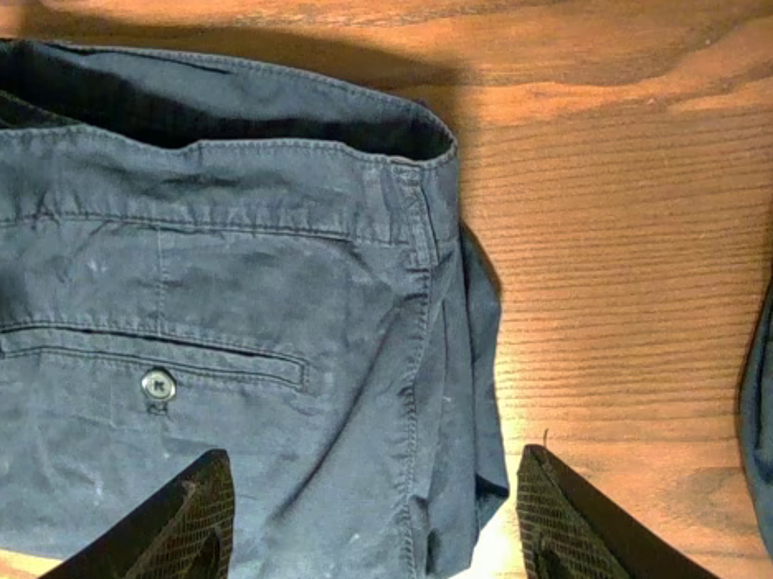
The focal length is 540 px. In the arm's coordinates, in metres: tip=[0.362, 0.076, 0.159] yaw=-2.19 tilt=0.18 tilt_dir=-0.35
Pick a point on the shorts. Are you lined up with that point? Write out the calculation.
Shorts: pixel (180, 332)
Going straight down, the gripper lands at: (389, 299)
Gap right in the image ~ -0.090 m
Gap up in the image ~ -0.016 m
Image right, in the arm's axes = (cos(yaw), sin(yaw)) = (cos(-2.19), sin(-2.19)) = (-0.580, -0.814)
Image up, in the arm's axes = (-sin(yaw), cos(yaw)) = (0.814, -0.580)
Move = gap right * image right + gap up * image up = -0.090 * (-0.580, -0.814) + (-0.016) * (0.814, -0.580) = (0.039, 0.083) m
Goal = tip + move = (0.362, 0.076) + (0.039, 0.083) = (0.401, 0.159) m
Length of the move = sqrt(0.039**2 + 0.083**2) = 0.092 m
Lined up (within 0.02 m)? 0.092 >= 0.02, so no
